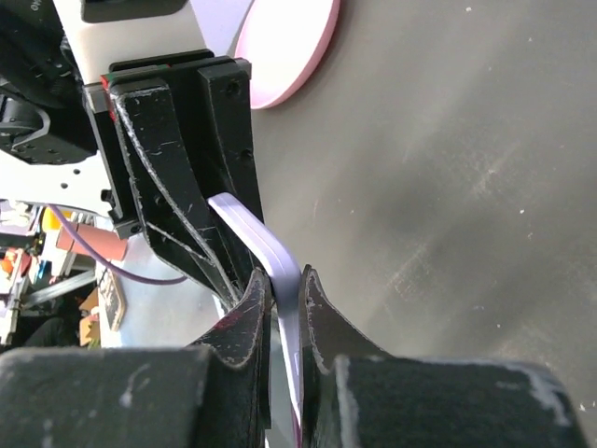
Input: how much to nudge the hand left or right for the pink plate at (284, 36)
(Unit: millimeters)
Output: left: 12mm
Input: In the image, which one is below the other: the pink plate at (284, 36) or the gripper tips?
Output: the gripper tips
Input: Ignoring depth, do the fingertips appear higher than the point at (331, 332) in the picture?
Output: yes
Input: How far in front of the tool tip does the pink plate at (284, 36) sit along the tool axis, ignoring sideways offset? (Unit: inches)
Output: 16.2in
